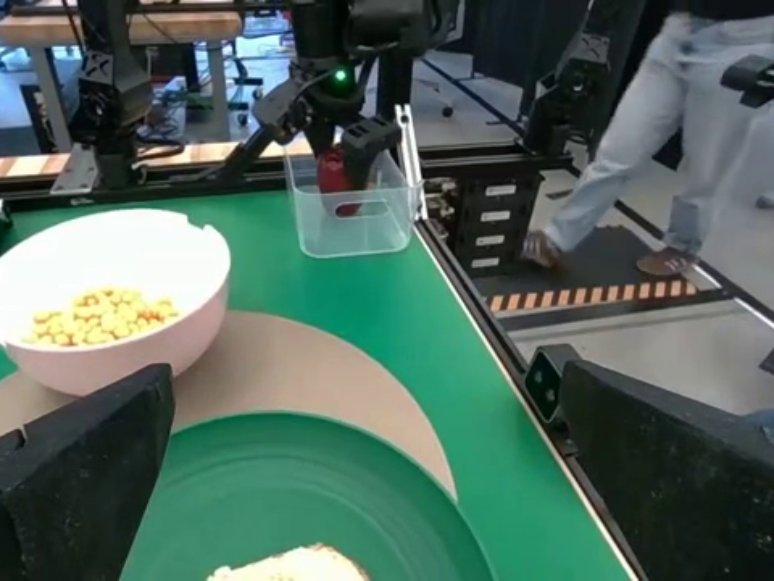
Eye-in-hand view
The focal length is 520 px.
Which is closer to the hand's fingertips, the plate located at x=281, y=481 or the round beige placemat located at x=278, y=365? The plate
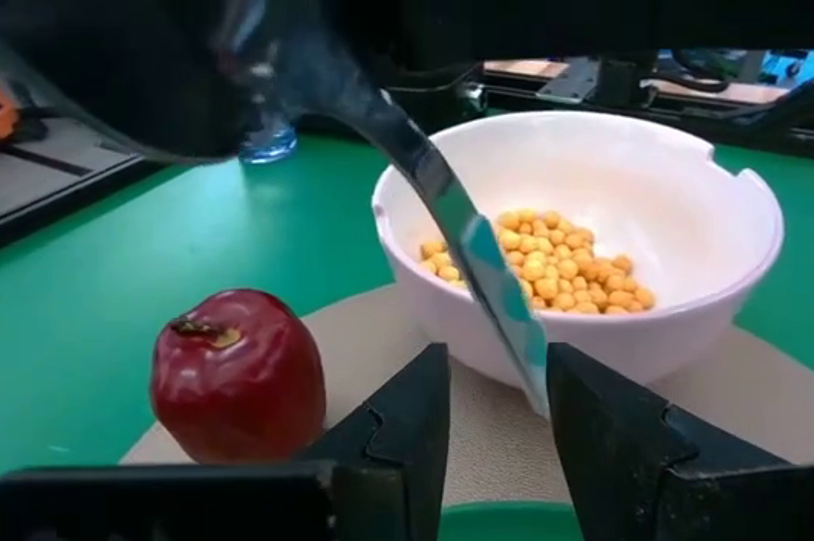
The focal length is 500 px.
Which is closer to the hand's fingertips, the dark green plate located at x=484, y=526 or the round beige placemat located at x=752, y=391? The dark green plate
